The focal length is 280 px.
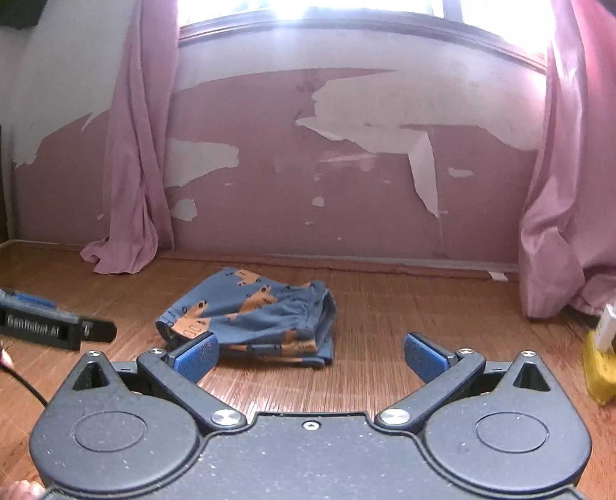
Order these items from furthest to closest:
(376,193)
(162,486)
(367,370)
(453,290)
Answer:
(376,193) → (453,290) → (367,370) → (162,486)

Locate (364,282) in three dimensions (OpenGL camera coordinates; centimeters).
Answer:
(10.4, -3.6, -55.9)

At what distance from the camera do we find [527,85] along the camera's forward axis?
18.87 inches

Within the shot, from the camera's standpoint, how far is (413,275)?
58.9 cm

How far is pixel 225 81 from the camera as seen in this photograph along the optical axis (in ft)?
1.944

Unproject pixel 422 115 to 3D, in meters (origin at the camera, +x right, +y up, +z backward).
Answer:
(0.256, 0.343, -0.566)

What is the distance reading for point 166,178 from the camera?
0.692 metres

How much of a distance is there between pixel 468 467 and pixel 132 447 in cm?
6.2

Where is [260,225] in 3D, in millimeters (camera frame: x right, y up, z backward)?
(-125, 94, -702)

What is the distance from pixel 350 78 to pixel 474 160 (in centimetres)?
35.1

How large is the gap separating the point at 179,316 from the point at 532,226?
647 millimetres

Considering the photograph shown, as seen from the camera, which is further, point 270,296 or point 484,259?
point 484,259

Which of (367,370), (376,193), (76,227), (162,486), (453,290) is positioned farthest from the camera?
(76,227)

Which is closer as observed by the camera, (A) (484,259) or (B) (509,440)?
(B) (509,440)

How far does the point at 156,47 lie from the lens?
502 mm

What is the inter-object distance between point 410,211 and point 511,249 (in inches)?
12.20

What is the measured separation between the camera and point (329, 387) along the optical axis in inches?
11.91

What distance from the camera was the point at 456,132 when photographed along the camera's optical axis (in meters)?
0.566

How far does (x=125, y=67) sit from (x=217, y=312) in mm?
701

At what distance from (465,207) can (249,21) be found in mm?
722

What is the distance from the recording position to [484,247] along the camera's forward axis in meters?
0.643

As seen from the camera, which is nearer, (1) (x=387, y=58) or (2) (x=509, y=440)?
(2) (x=509, y=440)

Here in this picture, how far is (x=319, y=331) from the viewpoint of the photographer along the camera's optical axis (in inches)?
14.41
